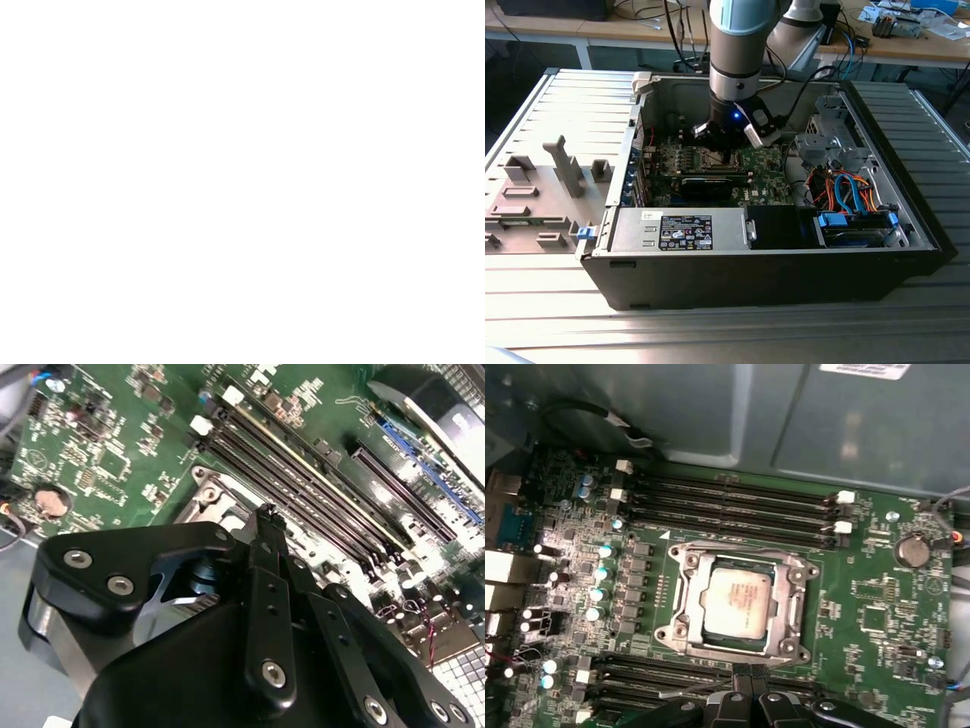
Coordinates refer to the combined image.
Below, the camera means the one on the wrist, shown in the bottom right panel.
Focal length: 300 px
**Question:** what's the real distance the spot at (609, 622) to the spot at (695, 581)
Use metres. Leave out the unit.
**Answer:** 0.064

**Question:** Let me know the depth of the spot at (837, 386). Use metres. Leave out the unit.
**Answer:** 0.119

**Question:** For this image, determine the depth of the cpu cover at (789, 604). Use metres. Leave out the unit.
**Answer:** 0.194

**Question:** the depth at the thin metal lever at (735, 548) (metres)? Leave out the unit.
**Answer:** 0.201

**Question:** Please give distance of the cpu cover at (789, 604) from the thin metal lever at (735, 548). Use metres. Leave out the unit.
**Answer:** 0.051

